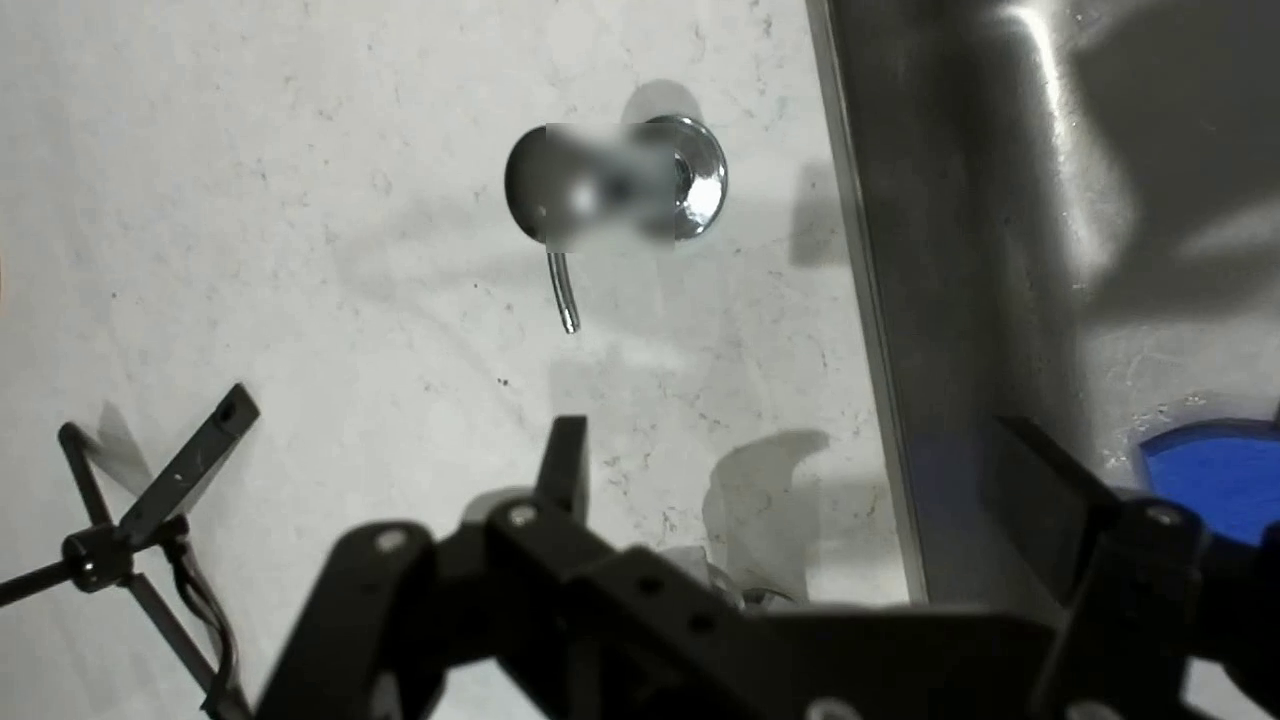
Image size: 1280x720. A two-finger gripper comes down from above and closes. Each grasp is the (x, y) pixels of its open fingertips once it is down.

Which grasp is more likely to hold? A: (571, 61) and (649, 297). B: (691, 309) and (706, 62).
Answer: A

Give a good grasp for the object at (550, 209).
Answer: [[594, 99], [601, 273]]

